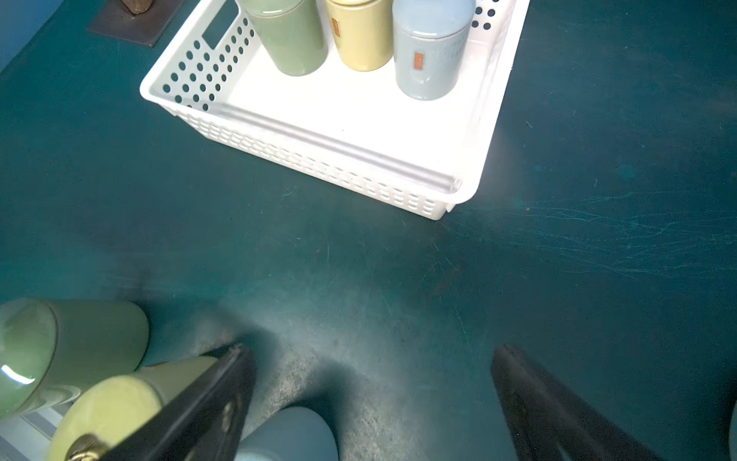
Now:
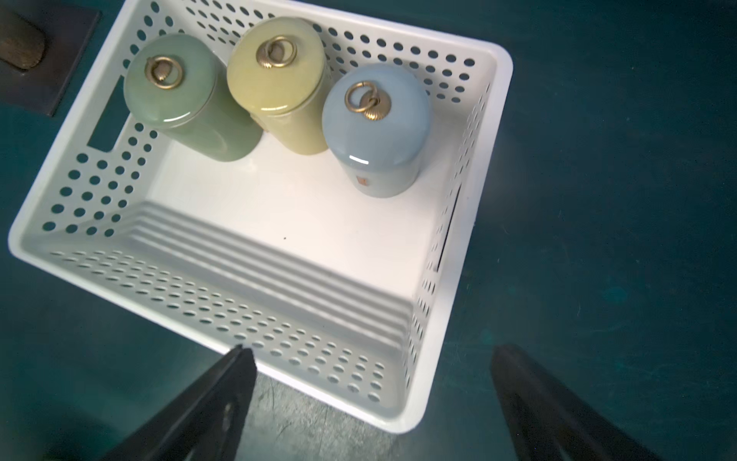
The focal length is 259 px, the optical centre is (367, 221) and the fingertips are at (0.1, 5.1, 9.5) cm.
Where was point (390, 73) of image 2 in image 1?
out of view
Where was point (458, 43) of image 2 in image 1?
out of view
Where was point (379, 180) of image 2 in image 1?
[433, 54]
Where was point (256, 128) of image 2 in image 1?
[323, 49]
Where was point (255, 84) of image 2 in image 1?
out of view
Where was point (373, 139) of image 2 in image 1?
[433, 10]
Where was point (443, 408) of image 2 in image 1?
[480, 259]
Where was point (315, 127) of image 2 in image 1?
[378, 33]
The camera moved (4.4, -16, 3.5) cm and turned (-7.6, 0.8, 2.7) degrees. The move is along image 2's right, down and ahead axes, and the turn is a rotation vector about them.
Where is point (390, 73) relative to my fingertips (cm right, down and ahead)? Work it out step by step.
In image 1: out of view, so can't triangulate
Depth by eye ≈ 18.0 cm
Right of the camera ≈ 1.6 cm
Down from the camera ≈ -9.6 cm
From the fingertips = (right, down, depth) − fingertips = (1.6, -9.6, 18.0) − (0.1, 5.1, 9.5) = (1.5, -14.7, 8.5) cm
If I closed now, would that point be between the fingertips? no
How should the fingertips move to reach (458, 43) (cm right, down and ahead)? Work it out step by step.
In image 1: out of view, so can't triangulate
Depth by eye ≈ 19.2 cm
Right of the camera ≈ 6.7 cm
Down from the camera ≈ -12.3 cm
From the fingertips = (right, down, depth) − fingertips = (6.7, -12.3, 19.2) − (0.1, 5.1, 9.5) = (6.6, -17.4, 9.7) cm
If I closed now, would that point be between the fingertips? no
